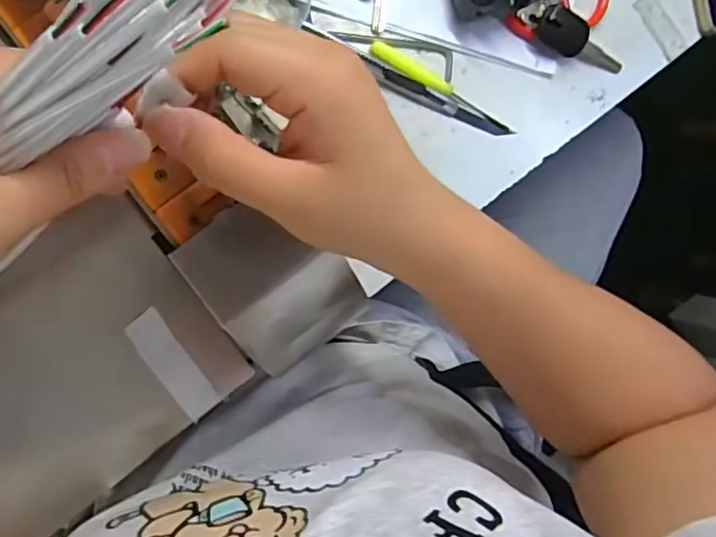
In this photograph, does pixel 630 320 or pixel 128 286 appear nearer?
pixel 630 320

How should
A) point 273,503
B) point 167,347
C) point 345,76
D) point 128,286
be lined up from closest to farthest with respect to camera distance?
point 345,76
point 273,503
point 167,347
point 128,286

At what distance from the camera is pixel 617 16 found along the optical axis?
43.8cm

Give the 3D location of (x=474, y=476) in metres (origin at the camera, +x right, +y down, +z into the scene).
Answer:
(0.044, 0.079, 0.244)

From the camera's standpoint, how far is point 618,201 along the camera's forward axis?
1.975ft

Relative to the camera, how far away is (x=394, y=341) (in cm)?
44.8

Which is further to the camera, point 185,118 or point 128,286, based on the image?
point 128,286

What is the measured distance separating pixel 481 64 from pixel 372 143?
0.259 metres

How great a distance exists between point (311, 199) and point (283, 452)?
0.168m

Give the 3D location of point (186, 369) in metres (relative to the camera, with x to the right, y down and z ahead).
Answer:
(-0.083, 0.047, 0.280)

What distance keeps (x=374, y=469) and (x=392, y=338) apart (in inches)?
8.12

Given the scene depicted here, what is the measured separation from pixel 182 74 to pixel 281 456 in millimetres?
208

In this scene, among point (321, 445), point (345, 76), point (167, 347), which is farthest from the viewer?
point (321, 445)

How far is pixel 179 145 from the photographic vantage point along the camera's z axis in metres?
0.190

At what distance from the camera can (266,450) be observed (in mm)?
317

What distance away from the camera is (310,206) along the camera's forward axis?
201mm

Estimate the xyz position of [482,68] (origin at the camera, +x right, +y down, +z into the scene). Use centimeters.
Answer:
(8.8, -14.5, 42.0)

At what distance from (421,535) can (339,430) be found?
121 millimetres

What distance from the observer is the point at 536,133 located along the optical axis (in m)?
0.434

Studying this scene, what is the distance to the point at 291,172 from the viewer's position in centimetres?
19.7

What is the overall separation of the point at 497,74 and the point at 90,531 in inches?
14.57

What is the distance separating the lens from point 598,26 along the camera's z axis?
439 millimetres

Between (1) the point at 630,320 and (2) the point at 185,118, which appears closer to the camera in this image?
(2) the point at 185,118
